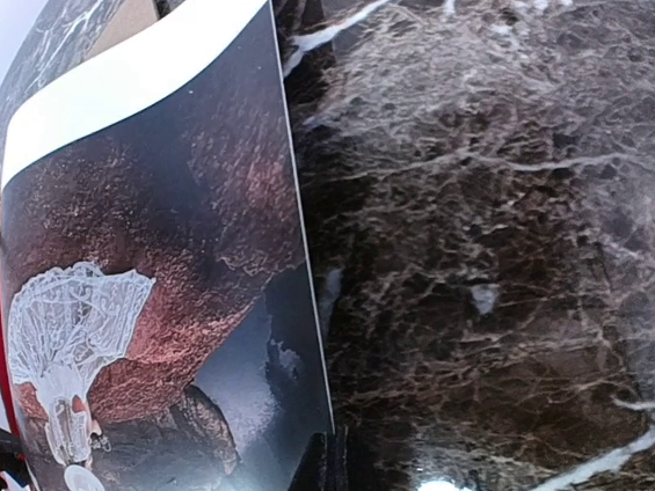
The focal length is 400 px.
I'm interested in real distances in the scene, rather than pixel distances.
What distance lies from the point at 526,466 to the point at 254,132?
0.437 ft

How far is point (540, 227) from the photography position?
0.297ft

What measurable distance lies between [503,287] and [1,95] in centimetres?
58.4

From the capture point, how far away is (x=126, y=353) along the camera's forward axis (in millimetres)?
140

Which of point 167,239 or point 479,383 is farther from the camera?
point 167,239

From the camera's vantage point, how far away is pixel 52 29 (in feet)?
0.920

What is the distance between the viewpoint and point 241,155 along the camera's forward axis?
5.12 inches

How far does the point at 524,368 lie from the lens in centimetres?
9.1

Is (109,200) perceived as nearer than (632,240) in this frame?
No

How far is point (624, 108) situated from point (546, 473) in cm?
10.0

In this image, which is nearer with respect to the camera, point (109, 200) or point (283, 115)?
point (283, 115)

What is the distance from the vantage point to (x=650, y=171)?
0.247 ft

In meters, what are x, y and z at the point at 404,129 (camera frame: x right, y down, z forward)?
(0.022, -0.033, 0.110)

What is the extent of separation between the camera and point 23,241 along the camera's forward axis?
16.5 cm

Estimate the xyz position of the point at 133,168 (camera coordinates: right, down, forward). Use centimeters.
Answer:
(-7.8, -3.1, 14.6)

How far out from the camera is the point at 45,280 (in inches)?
6.28

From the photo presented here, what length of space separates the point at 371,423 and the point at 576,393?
60 mm

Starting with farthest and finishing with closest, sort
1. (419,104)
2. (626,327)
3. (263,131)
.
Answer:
(263,131)
(419,104)
(626,327)

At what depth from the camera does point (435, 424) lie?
102mm

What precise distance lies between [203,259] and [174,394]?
52mm

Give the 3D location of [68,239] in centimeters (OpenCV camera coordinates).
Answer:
(-11.8, -0.3, 15.5)

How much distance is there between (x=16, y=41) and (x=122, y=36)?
36.5cm

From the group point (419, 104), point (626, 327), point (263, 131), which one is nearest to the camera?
point (626, 327)
